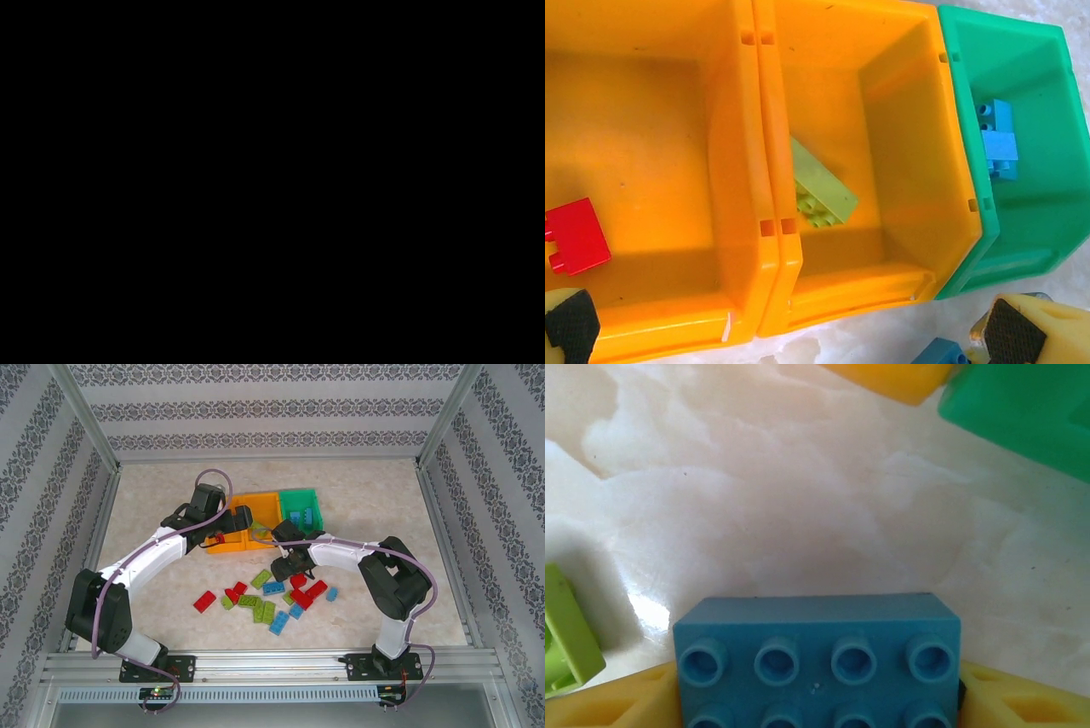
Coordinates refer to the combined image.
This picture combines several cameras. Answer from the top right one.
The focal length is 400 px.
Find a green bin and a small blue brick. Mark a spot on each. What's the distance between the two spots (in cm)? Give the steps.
Green bin: pixel (1046, 71), depth ≈ 29.3 cm
Small blue brick: pixel (998, 139), depth ≈ 25.8 cm
Offset in the image plane ≈ 7.7 cm
Depth offset = 29.3 - 25.8 = 3.5 cm
Straight-line distance = sqrt(offset in the image plane^2 + depth offset^2) = sqrt(7.7^2 + 3.5^2) = 8.5 cm
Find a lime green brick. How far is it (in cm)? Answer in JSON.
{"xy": [822, 182], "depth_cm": 23.7}
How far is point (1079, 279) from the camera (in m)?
0.36
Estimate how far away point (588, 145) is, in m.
0.22
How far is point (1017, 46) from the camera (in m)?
0.29
